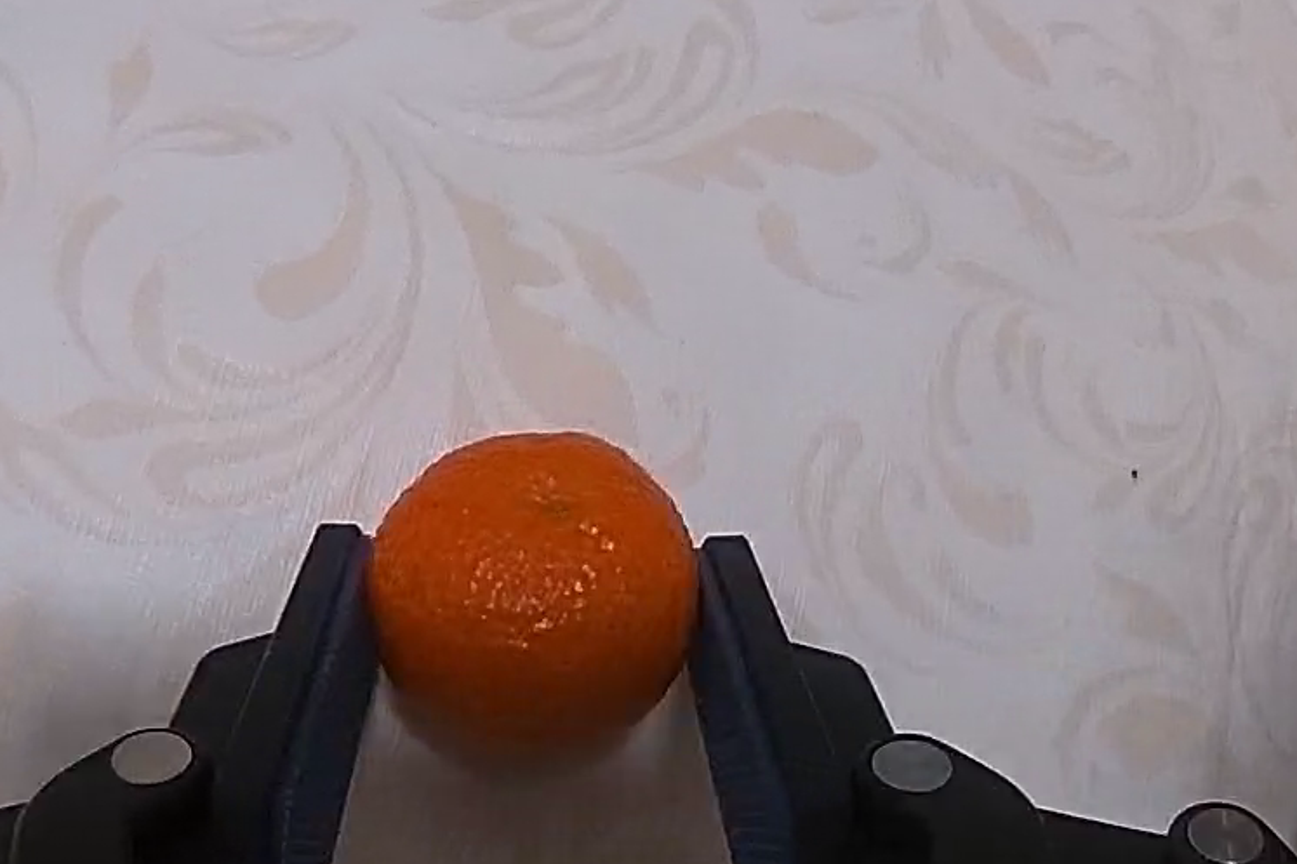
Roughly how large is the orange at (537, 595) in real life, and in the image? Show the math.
Actual size ≈ 3.3 cm
Edge pixels: (367, 595), (696, 595)
Size in the image = 696 - 367 = 329 px
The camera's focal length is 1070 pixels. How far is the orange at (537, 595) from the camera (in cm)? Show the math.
Distance from the camera = focal length * actual size / size in the image = 1070 * 3.3 / 329 = 10.7 cm
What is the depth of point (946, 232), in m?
0.165
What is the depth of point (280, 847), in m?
0.069
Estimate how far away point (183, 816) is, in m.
0.069
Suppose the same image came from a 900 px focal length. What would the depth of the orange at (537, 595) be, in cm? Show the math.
Distance from the camera = focal length * actual size / size in the image = 900 * 3.3 / 329 = 9.0 cm
